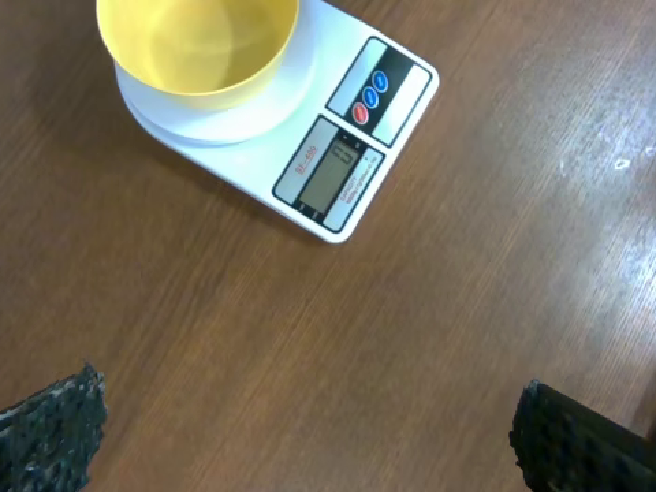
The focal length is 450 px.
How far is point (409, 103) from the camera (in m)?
0.32
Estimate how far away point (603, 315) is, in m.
0.32
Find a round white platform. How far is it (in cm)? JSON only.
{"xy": [226, 127], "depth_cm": 29.8}
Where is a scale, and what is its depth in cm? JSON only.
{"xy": [305, 145], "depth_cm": 31.0}
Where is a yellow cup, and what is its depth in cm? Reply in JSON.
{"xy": [198, 47], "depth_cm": 30.1}
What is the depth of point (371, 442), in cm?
30.0
